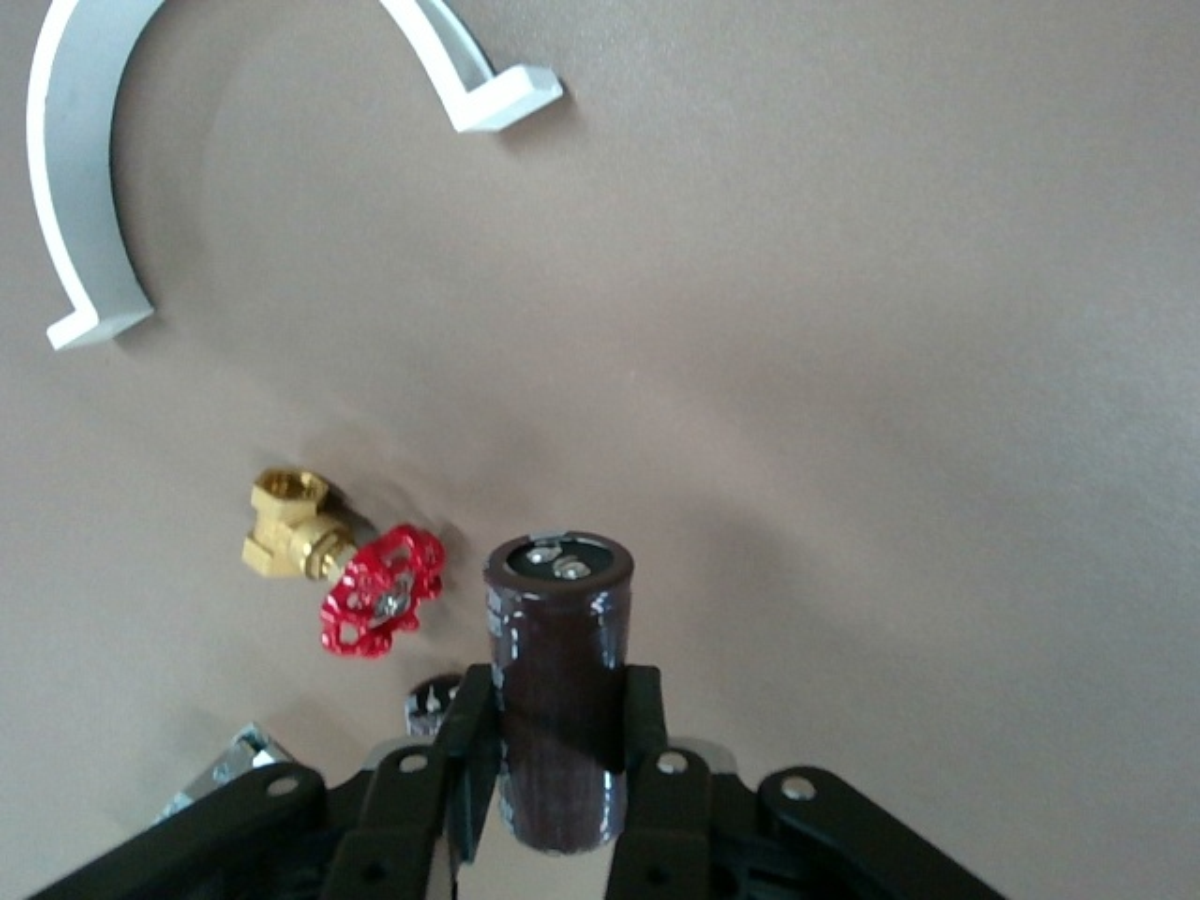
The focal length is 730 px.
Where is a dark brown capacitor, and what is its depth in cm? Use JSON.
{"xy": [559, 677], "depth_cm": 14.4}
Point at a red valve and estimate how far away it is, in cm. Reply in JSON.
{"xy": [377, 591], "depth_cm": 23.5}
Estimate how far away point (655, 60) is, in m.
0.20
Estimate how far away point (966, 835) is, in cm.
26.1
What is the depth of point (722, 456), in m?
0.23
